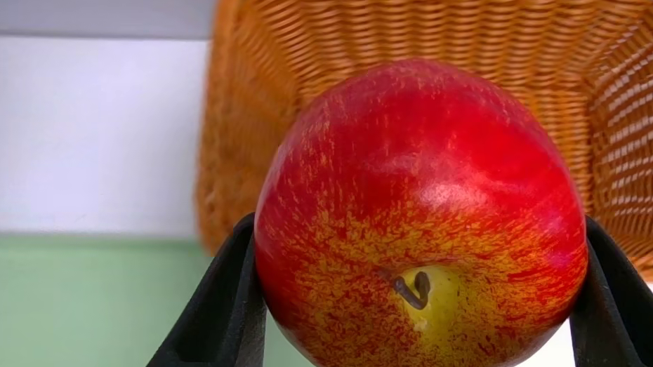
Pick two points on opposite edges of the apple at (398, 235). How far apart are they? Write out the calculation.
Physical size ≈ 6.5 cm
Edges: (263, 290), (566, 167)
Apparent size = √((566 - 263)² + (290 - 167)²) = 327 px
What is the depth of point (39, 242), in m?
0.329
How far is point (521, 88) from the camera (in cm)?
34.6
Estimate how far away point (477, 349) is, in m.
0.096
